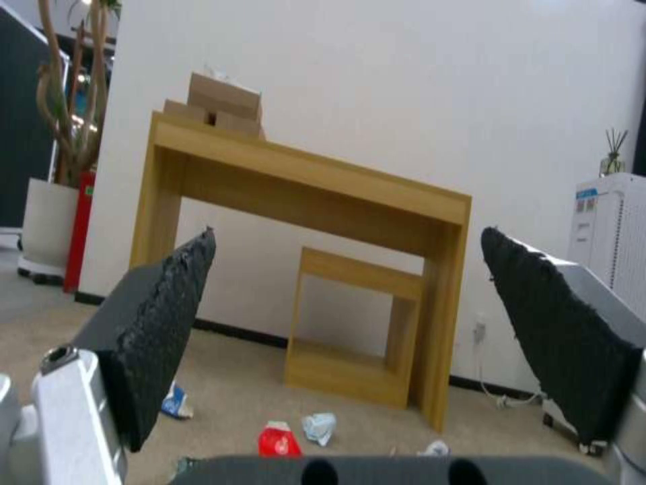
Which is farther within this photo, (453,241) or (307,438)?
(453,241)

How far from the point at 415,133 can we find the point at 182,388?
5.361ft

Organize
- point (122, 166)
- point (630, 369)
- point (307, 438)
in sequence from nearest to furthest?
1. point (630, 369)
2. point (307, 438)
3. point (122, 166)

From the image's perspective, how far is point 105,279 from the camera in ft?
6.052

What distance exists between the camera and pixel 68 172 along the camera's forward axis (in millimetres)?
2149

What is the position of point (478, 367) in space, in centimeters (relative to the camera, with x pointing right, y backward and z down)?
(97.4, -203.7, 60.6)

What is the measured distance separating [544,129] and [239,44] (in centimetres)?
196.7

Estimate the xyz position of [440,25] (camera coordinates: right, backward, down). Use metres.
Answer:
(0.732, -2.027, -1.001)

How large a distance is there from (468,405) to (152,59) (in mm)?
2304

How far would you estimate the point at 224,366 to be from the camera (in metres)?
1.474

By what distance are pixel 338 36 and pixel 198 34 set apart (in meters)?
0.831

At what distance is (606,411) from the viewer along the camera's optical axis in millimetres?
74

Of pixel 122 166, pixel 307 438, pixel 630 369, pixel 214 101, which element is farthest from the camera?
pixel 122 166

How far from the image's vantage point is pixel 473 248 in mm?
2040

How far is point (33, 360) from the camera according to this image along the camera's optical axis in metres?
1.139

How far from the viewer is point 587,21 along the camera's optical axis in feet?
6.952

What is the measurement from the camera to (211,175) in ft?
5.256

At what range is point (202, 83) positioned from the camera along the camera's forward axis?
1.338 metres

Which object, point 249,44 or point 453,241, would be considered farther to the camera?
point 249,44

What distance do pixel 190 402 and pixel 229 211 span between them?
0.997 metres

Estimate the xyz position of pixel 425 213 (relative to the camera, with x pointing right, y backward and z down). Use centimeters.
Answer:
(43.6, -139.0, -8.4)

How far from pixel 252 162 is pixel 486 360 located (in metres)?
1.708

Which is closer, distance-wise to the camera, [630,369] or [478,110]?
[630,369]
